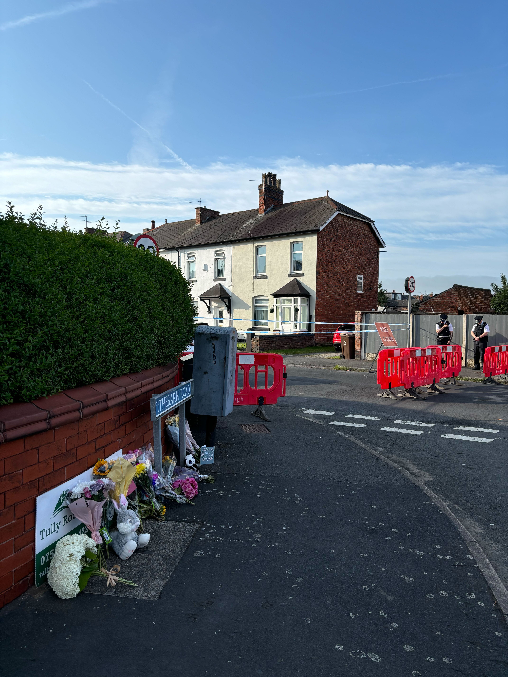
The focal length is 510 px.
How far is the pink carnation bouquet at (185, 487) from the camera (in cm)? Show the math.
Endpoints: (171, 485), (197, 485)
Real size ≈ 25.5 cm
Size in the image = 197 - 171 = 26 px
Depth = focal length × real size / size in the image = 510 × 25.5 / 26 = 500.2 cm
